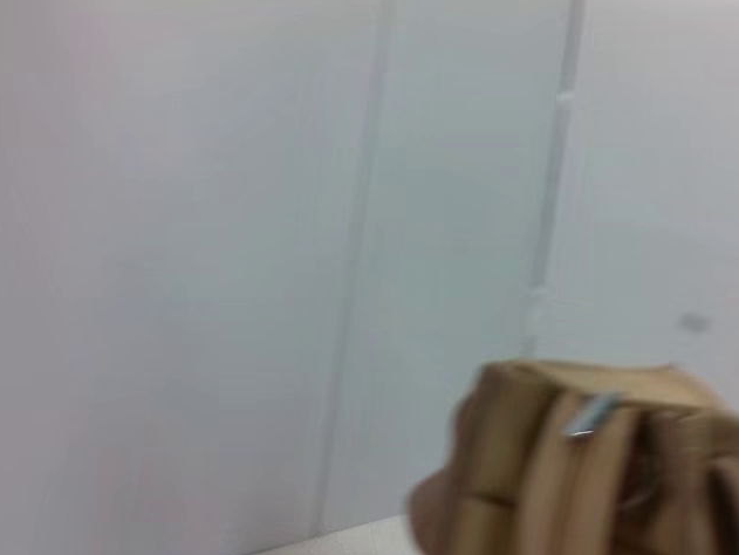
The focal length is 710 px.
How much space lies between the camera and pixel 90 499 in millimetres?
489

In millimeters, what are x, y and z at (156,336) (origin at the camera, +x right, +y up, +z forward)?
(-152, -42, 508)

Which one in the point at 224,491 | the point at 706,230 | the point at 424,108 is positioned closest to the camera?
the point at 224,491

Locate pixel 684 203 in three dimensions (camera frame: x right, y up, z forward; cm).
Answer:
(38.6, 9.1, 88.9)

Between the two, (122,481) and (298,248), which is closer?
(122,481)

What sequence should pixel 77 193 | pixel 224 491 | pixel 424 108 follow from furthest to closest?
pixel 424 108 > pixel 224 491 > pixel 77 193

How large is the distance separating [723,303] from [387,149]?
1.528 feet

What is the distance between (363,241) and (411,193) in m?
0.089

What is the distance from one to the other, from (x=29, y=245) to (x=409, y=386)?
440 millimetres

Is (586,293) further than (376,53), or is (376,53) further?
(586,293)

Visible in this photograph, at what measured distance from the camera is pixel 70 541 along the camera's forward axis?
484 millimetres

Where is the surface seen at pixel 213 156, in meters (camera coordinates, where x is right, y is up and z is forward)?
(-0.114, 0.089, 0.524)

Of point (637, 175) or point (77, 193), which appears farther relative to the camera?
point (637, 175)

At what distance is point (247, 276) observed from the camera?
1.854 ft

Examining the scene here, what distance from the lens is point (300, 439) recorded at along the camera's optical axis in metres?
0.643

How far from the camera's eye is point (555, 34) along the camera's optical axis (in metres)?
0.938

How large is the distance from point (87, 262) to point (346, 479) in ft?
1.169

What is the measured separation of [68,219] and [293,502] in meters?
0.335

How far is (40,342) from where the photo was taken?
0.446 meters

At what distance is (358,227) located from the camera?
665 millimetres

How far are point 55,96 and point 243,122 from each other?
0.144 metres

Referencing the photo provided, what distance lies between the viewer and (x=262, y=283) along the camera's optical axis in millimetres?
580

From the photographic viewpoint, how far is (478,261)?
85.3 centimetres
